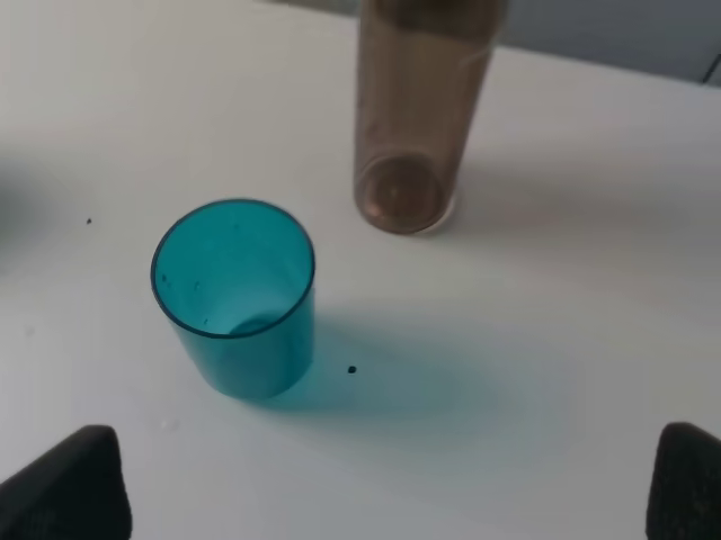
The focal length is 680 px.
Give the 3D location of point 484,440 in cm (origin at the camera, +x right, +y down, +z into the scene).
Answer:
(6.6, 9.1, 37.1)

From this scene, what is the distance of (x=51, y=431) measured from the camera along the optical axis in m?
0.358

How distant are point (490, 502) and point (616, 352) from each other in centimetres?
11.9

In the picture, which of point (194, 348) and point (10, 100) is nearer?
point (194, 348)

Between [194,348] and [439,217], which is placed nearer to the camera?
[194,348]

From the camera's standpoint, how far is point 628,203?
46.0 cm

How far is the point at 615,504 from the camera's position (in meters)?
0.360

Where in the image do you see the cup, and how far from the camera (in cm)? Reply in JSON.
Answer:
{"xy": [234, 295], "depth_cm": 38.6}

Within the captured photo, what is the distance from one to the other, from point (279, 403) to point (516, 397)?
131 millimetres

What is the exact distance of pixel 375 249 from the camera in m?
0.426

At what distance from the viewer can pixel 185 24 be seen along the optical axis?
506 millimetres

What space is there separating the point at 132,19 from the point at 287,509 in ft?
1.198

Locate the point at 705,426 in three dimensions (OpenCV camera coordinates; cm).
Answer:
(19.1, 8.7, 38.6)

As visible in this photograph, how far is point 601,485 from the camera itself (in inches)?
14.36

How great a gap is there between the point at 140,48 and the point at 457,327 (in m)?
0.299

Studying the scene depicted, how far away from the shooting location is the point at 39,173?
0.432 meters

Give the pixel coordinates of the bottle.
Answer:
[415,113]

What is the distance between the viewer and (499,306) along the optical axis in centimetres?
41.2
